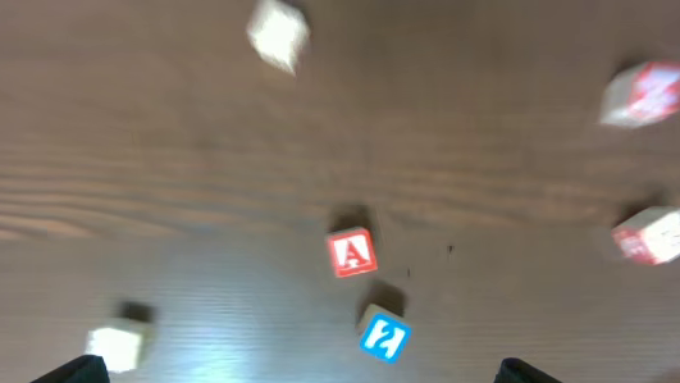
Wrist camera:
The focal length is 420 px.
### Turn the image a quarter turn anticlockwise: which of the cube located at (644,95) or the numbered block located at (656,236) is then nearer the left-hand edge?
the cube

### Is the claim 'the cube located at (644,95) is not on the left side of the photo' correct?
yes

